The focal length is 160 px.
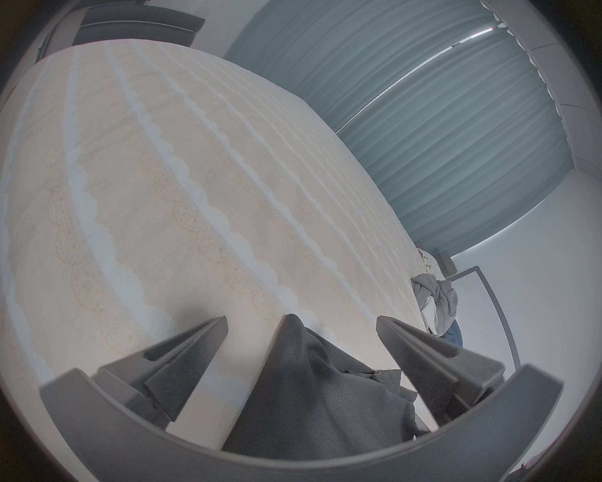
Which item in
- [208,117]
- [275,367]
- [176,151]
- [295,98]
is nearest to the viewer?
[275,367]

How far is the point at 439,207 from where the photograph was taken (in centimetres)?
121.1

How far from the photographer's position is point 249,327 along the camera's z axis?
0.322 feet

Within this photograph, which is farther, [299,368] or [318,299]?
[318,299]

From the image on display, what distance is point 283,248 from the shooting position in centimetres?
15.4

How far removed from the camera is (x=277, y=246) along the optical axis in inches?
5.91

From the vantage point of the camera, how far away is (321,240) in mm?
207

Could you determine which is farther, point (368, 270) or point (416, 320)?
point (416, 320)

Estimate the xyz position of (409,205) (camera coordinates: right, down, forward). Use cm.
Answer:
(101.9, -33.8, 132.2)

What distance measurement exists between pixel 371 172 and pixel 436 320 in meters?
1.293

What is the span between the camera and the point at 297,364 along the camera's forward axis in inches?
3.77

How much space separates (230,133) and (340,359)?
11.09 inches

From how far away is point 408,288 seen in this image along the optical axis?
41.0 cm

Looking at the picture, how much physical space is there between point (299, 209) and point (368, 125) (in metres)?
1.417

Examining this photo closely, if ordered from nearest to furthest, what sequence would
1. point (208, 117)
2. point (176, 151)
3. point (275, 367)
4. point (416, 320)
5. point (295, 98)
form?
point (275, 367)
point (176, 151)
point (208, 117)
point (416, 320)
point (295, 98)

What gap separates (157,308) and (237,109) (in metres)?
0.310

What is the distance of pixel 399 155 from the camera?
1.149 meters

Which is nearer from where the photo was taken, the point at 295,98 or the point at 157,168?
the point at 157,168

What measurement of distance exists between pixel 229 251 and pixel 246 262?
1.6 centimetres

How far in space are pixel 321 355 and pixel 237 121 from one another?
1.012 feet

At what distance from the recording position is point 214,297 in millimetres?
92

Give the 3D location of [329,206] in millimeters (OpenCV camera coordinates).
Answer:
(51, -61, 276)

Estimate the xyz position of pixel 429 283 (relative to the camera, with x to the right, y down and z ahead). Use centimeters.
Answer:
(44.7, 14.5, 46.6)
